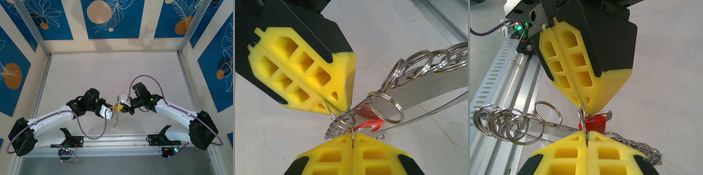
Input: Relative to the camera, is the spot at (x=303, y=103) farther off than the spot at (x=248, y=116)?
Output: no
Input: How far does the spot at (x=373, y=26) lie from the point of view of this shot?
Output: I'd say 11.1 in.
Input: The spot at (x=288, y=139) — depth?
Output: Depth: 13.4 in.
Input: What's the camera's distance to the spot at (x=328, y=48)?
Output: I'd say 2.8 in.
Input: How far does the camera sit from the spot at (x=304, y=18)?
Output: Approximately 2.8 in.
